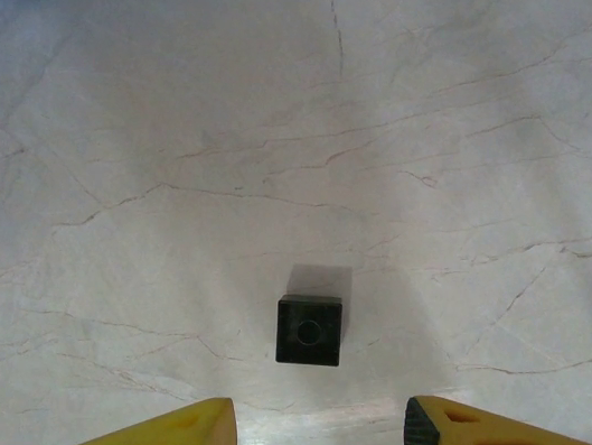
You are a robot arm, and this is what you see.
Are the gripper and the squarish black brick at (309, 331) aligned to within 4.5 centimetres? Write 1 for yes and 0 for no. -> 0
How much approach distance remains between the fingertips and the squarish black brick at (309, 331) in centimetres? -> 11.3 centimetres.
